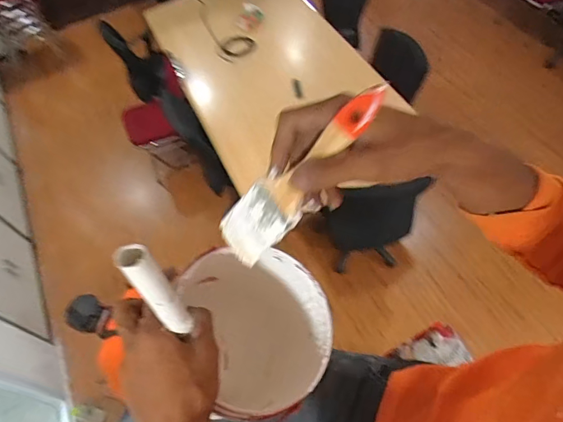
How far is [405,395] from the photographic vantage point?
48.1 centimetres

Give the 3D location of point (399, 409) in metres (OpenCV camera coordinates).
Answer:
(0.137, 0.229, 0.475)

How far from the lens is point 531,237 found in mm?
367

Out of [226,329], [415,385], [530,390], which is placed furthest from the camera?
[226,329]

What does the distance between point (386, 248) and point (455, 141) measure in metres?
2.58

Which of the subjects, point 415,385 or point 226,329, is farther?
point 226,329

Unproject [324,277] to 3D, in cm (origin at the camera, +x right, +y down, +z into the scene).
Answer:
(30.5, 46.5, 289.5)

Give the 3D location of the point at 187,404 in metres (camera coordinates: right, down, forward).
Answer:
(-0.074, 0.153, 0.330)

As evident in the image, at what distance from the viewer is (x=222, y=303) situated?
570 millimetres

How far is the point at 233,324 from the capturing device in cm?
57.3

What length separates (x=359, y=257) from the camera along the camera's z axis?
2849 millimetres

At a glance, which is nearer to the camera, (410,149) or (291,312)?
(410,149)

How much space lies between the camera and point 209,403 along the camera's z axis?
338 millimetres

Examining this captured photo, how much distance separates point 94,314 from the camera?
2261 millimetres

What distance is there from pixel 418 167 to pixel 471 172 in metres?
0.05

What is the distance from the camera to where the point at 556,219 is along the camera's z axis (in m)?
0.35

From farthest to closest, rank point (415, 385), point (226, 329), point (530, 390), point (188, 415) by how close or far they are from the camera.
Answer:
point (226, 329), point (415, 385), point (188, 415), point (530, 390)

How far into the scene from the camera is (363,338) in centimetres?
257.2

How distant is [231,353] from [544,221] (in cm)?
40.9

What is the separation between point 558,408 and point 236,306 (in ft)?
1.32

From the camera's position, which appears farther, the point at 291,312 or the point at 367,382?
the point at 291,312

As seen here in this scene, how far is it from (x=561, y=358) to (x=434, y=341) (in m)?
0.42

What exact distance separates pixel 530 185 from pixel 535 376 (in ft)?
0.51
